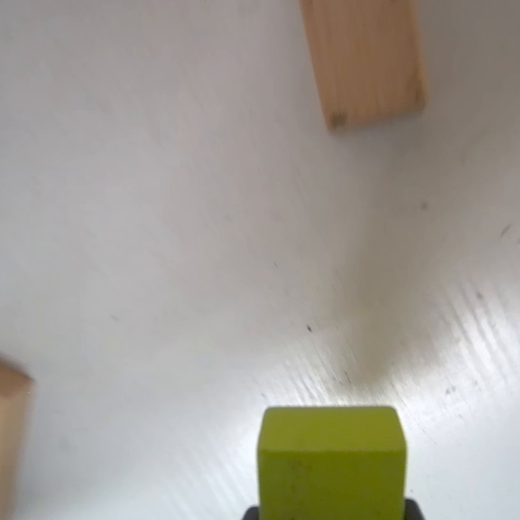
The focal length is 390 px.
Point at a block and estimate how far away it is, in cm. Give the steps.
Pixel: (358, 4)
Edges: (309, 46), (415, 26)
Apparent size = √((415 − 309)² + (46 − 26)²) = 108 px
True size ≈ 2.8 cm
Depth = focal length × true size / apparent size = 390 × 2.8 / 108 = 10.1 cm
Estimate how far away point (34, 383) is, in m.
0.164
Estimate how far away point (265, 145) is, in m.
0.127
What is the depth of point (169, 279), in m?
0.144
